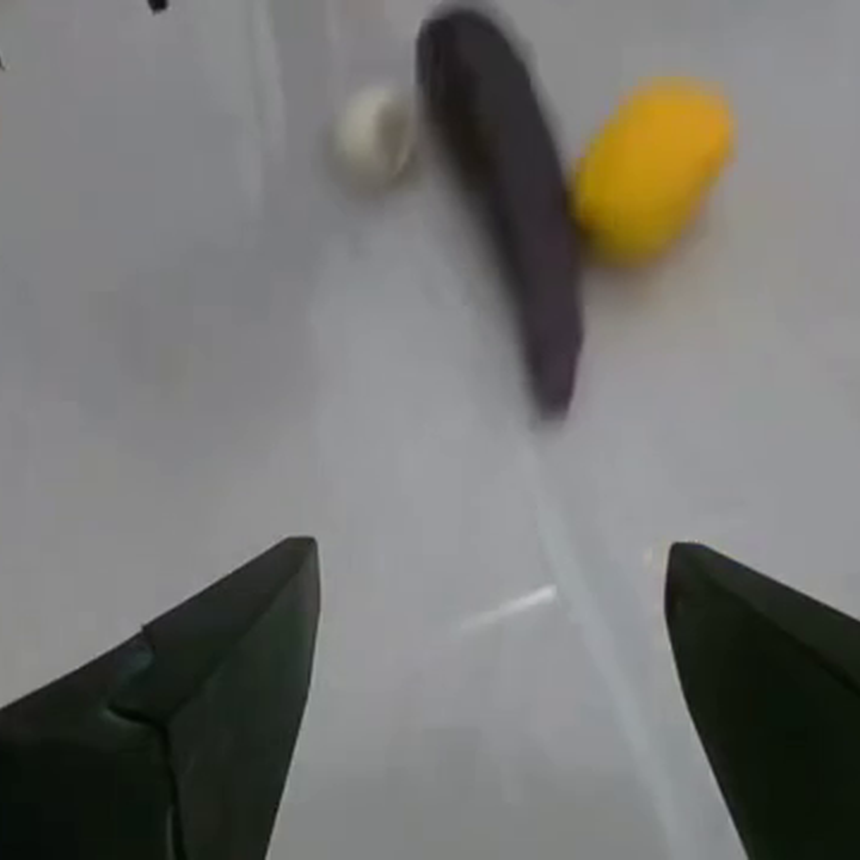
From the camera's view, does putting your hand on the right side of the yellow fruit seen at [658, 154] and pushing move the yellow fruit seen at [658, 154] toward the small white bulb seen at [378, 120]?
Yes.
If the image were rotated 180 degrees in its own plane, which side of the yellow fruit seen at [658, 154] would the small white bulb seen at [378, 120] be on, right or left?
Right.
